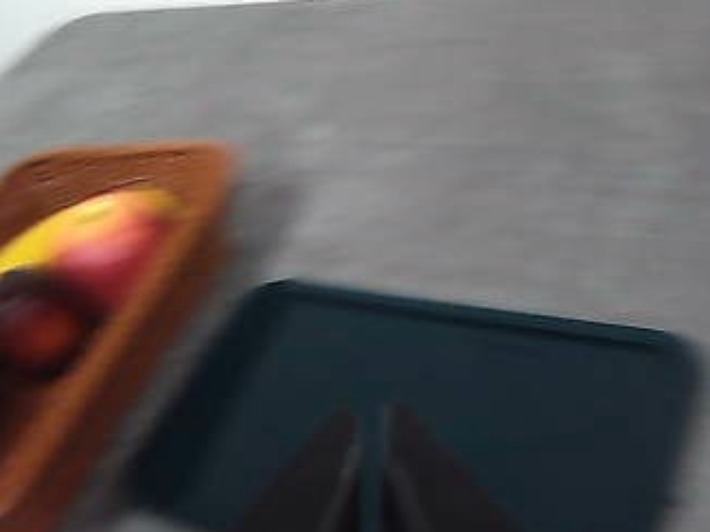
### How much further along its pointing direction must the tool tip go to reach the level of the dark tray at [524, 406] (cm)?
30 centimetres

### Give me the side offset to the dark tray at [524, 406], measured from the fingertips. Use cm.
right: 8 centimetres

